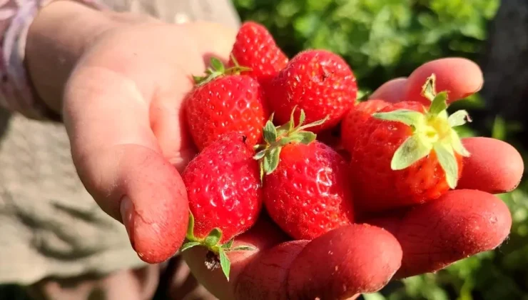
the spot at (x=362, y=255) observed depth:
21.4 cm
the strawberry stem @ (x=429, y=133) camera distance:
24.0 cm
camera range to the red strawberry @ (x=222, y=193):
24.8 cm
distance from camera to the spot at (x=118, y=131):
23.7 cm
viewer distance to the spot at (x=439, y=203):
24.2 cm
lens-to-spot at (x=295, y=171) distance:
25.6 cm
